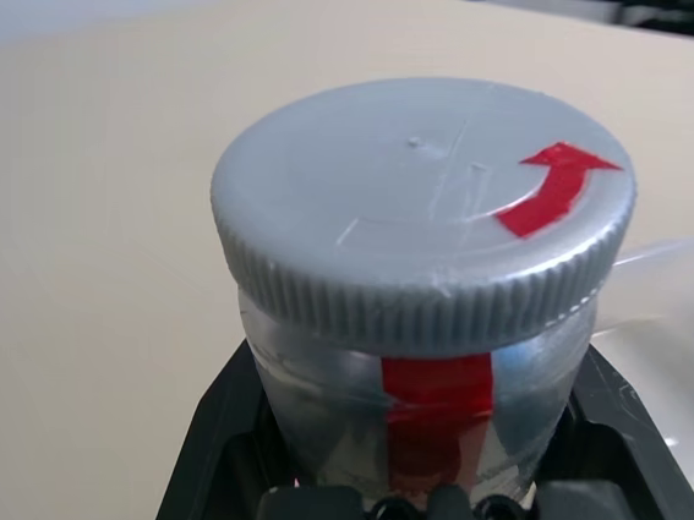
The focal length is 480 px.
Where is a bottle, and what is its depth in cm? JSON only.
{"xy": [421, 231], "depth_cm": 5.7}
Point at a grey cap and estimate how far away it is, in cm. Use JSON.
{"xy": [402, 217], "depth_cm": 5.9}
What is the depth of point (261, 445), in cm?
8.3
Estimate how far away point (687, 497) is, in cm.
6.6
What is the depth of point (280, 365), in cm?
7.0
